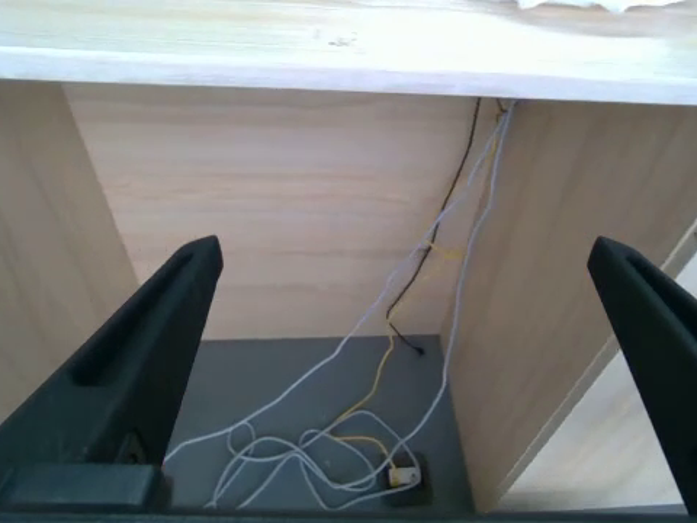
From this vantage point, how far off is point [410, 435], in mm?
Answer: around 1069 millimetres
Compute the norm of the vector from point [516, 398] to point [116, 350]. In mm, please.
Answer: around 787 millimetres
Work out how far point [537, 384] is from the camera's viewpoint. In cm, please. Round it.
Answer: around 70 centimetres
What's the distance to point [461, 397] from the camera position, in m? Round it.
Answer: around 1.06 metres
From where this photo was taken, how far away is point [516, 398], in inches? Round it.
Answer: around 31 inches
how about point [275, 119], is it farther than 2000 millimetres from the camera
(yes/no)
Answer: no
